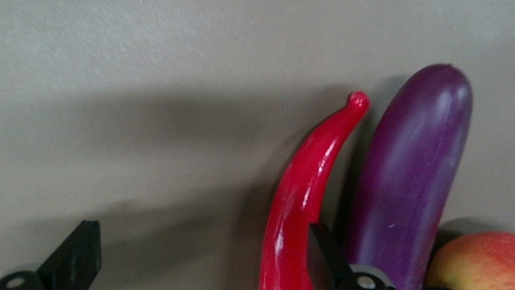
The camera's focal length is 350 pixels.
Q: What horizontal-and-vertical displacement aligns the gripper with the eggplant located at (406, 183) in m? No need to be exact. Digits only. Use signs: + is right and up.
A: [0.09, 0.02]
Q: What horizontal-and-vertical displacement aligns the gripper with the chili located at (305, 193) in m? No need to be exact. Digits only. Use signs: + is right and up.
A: [0.05, 0.01]
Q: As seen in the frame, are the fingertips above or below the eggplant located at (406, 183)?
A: below
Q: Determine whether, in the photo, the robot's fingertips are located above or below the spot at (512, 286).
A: above
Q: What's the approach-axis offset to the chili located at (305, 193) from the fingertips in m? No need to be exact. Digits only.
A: 0.01
